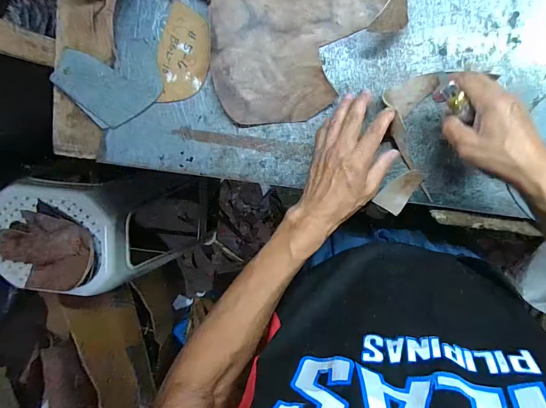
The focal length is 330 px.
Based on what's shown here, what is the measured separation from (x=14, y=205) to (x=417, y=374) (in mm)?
946

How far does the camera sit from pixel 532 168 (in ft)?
0.924

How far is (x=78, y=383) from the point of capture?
1042 mm

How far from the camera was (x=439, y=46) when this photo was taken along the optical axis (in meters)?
0.400

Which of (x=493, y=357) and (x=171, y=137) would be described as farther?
(x=171, y=137)

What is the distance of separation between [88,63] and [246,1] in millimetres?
228

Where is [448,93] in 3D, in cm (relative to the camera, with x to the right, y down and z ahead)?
(18.5, -11.7, 33.0)

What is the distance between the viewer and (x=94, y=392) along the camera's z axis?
1.061 m

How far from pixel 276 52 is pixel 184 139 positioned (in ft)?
0.566

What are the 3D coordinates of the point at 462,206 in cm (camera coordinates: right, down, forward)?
(24.8, 0.3, 41.8)

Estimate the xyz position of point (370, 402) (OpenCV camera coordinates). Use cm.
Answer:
(6.7, 13.4, 22.9)

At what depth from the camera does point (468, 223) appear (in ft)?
1.399

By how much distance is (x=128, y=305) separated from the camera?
4.031 ft

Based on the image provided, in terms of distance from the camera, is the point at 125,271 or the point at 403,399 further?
the point at 125,271

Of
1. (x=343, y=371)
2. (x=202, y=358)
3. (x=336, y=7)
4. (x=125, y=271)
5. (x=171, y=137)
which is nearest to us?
(x=343, y=371)

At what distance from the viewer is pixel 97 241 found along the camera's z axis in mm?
842

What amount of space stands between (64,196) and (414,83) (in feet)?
2.650

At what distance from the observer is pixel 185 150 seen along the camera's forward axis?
0.472m

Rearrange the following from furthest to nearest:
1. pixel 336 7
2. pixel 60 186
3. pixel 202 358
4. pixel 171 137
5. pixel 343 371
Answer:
pixel 60 186 > pixel 171 137 > pixel 336 7 > pixel 202 358 > pixel 343 371

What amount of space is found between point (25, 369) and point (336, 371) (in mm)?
1356

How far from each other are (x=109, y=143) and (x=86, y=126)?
4.0 centimetres

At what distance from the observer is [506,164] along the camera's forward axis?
292 millimetres
